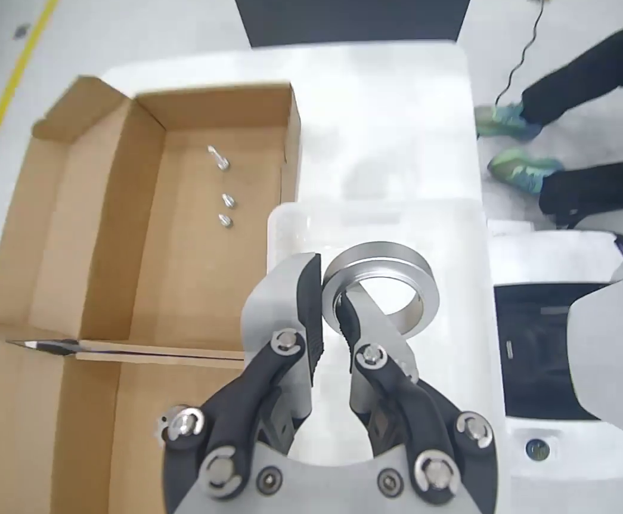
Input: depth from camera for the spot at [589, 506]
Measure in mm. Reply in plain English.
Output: Somewhere near 682 millimeters.
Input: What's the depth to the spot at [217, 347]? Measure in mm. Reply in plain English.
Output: Maybe 344 millimeters.
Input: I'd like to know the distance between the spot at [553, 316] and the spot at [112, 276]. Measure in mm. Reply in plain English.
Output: About 875 millimeters, straight-line.
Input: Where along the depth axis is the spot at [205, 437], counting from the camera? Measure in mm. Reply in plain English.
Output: Somewhere near 69 millimeters.
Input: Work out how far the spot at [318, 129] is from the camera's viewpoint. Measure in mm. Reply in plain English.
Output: Roughly 410 millimeters.
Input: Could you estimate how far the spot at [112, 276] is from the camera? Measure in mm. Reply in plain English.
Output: Estimated at 351 millimeters.
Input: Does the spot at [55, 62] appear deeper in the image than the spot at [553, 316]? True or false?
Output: true
